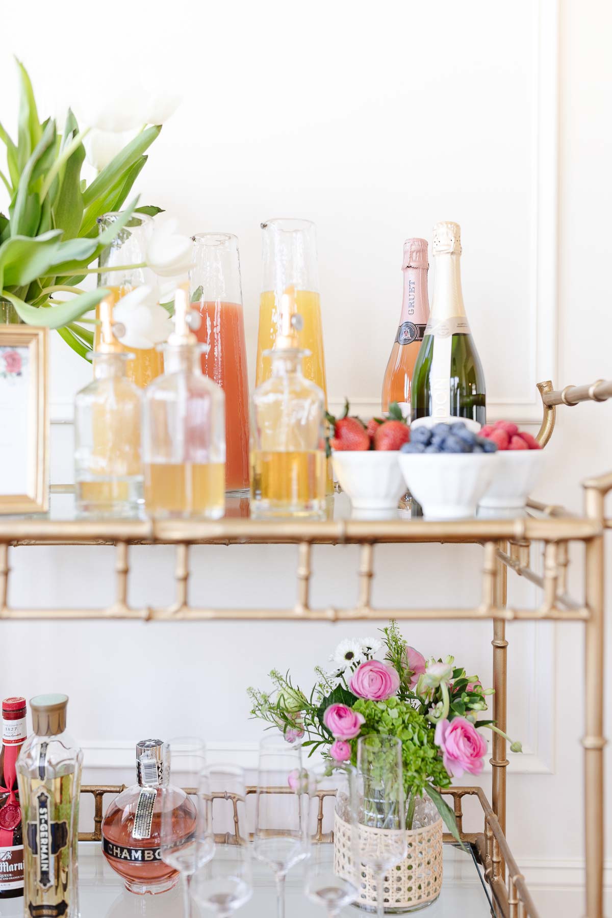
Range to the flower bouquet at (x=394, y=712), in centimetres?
Approximately 126.0 centimetres.
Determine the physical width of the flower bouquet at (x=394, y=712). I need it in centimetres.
Just about 28.1 centimetres.
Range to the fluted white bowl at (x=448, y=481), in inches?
Maybe 41.0 inches.
